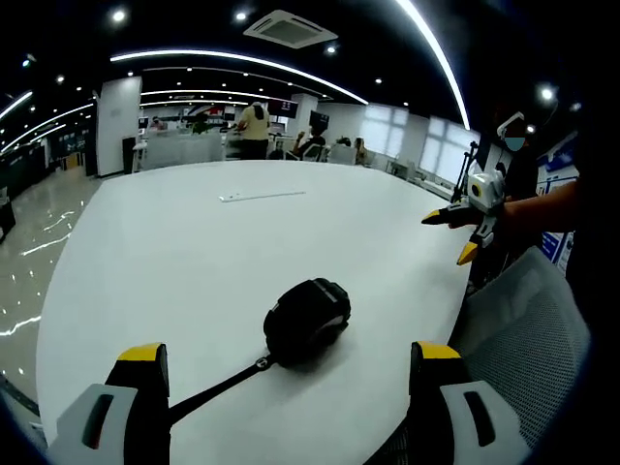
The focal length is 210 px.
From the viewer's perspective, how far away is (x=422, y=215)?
73.9 cm

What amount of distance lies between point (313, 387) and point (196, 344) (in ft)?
0.429

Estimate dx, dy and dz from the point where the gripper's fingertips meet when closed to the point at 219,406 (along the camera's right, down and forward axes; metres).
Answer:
(-0.076, 0.087, 0.018)

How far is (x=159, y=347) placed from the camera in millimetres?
79

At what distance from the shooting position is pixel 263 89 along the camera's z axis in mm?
5569

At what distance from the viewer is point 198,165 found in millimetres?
872

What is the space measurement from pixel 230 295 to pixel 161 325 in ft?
0.329

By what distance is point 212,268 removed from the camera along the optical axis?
0.291m

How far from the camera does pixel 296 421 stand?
0.441 feet

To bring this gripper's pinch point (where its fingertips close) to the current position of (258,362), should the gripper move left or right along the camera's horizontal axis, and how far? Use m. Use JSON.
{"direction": "left", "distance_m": 0.046}

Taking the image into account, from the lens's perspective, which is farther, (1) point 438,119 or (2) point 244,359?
(1) point 438,119

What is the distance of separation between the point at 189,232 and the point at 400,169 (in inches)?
181.93

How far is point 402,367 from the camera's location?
0.192 meters

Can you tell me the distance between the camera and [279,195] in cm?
61.8

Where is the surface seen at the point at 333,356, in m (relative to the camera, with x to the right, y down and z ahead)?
(0.037, 0.123, 0.202)

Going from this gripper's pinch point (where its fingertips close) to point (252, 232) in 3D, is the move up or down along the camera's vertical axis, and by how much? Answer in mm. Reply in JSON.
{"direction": "up", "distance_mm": 84}

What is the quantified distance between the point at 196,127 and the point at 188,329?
169.39 inches

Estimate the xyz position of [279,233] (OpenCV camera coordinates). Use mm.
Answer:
(-41, -24, 413)

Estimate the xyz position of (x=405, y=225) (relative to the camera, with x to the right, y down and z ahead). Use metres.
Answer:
(0.335, -0.065, 0.590)

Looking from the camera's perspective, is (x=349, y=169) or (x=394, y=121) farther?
(x=394, y=121)

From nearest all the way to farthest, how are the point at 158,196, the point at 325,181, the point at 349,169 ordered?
the point at 158,196 → the point at 325,181 → the point at 349,169

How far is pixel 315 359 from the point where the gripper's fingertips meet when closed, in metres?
0.104

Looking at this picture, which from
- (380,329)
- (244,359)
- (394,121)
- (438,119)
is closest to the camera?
(244,359)

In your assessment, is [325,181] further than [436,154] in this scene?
No

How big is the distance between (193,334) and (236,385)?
7.7 cm

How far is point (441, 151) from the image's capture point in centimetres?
436.8

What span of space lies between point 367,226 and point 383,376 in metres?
0.405
